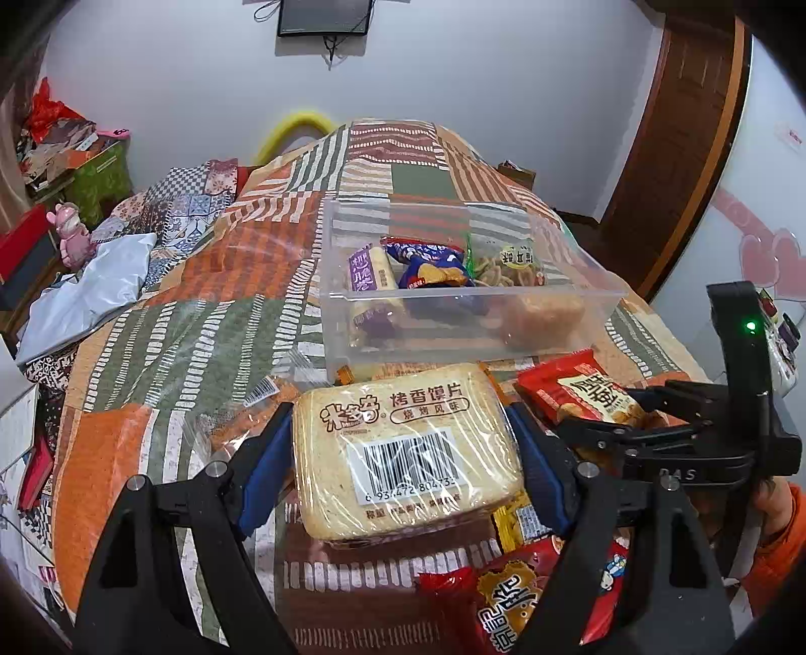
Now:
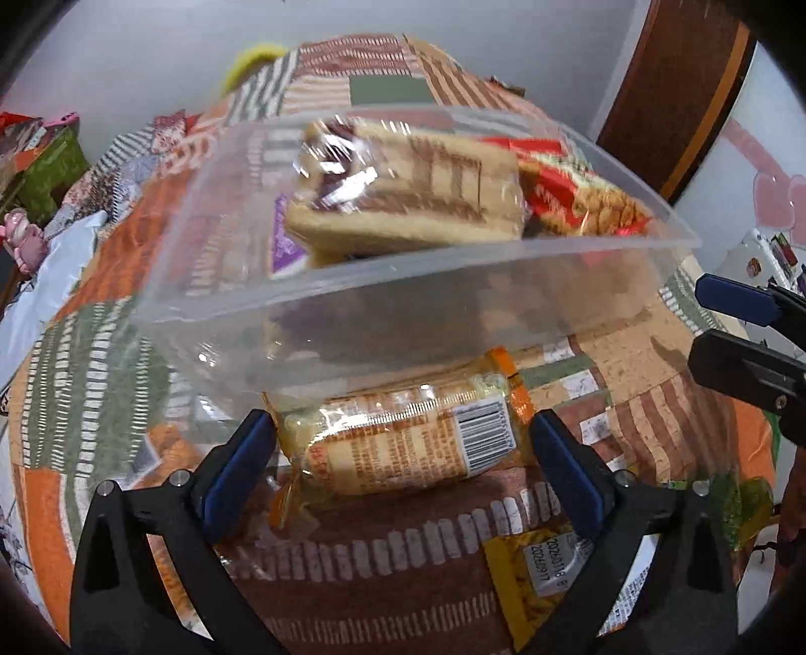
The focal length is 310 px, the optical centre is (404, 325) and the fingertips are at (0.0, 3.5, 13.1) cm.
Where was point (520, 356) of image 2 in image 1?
[499, 364]
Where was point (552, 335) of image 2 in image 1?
[522, 355]
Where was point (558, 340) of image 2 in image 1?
[525, 358]
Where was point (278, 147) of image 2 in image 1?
[344, 219]
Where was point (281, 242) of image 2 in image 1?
[360, 279]
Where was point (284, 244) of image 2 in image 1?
[362, 280]
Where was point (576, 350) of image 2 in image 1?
[537, 365]
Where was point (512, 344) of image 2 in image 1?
[494, 357]
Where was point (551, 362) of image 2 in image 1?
[519, 369]
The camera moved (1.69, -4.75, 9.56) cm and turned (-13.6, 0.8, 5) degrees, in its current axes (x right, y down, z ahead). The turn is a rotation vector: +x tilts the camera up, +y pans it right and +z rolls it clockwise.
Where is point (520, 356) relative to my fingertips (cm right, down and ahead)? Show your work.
In image 1: (499, 364)
Lens distortion: small
With the camera's turn undone = (499, 364) rotated by (13.6, -0.8, -5) degrees = (494, 282)
Parallax in y = 282 - 356 = -74 px
Pixels from centre = 282 - 325 = -43 px
Depth = (focal length · move down - pixels from centre · move ahead) / parallax = (310 · (-4.75) - (-43) · 9.56) / (-74) = (-1472.5 - (-411.08)) / (-74) = -1061.42 / (-74) = 14.3 cm
Right of the camera ≈ 5.6 cm
Down from the camera ≈ 1.5 cm
From the fingertips = (right, down, depth) - fingertips = (5.6, 1.5, 14.3) - (0.0, 3.5, 13.1) = (5.6, -2.0, 1.2) cm
Would the fingertips close on that exact spot? no
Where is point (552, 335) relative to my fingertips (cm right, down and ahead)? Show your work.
In image 1: (522, 355)
Lens distortion: small
With the camera's turn undone = (522, 355) rotated by (13.6, -0.8, -5) degrees = (517, 271)
Parallax in y = 271 - 335 = -64 px
Pixels from centre = 271 - 325 = -54 px
Depth = (focal length · move down - pixels from centre · move ahead) / parallax = (310 · (-4.75) - (-54) · 9.56) / (-64) = (-1472.5 - (-516.24)) / (-64) = -956.26 / (-64) = 14.9 cm
Right of the camera ≈ 7.8 cm
Down from the camera ≈ 0.5 cm
From the fingertips = (right, down, depth) - fingertips = (7.8, 0.5, 14.9) - (0.0, 3.5, 13.1) = (7.8, -3.0, 1.8) cm
Would the fingertips close on that exact spot? no
